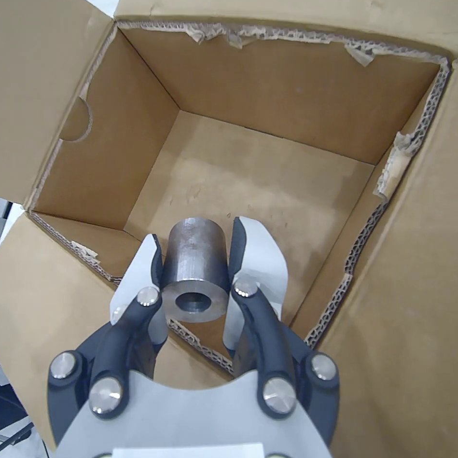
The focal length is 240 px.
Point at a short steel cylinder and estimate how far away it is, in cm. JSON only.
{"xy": [192, 270], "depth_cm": 10.7}
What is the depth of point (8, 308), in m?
0.215
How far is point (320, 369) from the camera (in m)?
0.067
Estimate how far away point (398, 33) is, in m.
0.124
